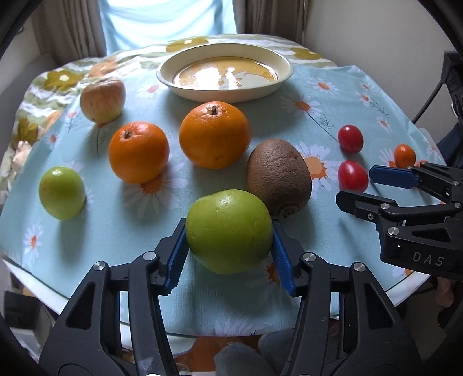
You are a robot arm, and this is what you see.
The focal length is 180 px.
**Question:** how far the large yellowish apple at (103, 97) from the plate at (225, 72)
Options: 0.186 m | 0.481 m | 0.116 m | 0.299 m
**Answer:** 0.186 m

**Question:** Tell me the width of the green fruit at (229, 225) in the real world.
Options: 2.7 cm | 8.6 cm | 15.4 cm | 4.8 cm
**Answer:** 4.8 cm

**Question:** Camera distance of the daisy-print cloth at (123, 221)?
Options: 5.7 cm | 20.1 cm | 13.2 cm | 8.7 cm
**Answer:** 13.2 cm

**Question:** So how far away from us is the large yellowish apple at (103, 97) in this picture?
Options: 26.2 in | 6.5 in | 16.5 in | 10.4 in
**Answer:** 6.5 in

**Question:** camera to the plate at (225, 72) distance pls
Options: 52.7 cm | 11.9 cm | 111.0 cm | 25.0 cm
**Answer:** 25.0 cm

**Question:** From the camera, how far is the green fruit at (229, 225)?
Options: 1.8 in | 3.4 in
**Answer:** 3.4 in

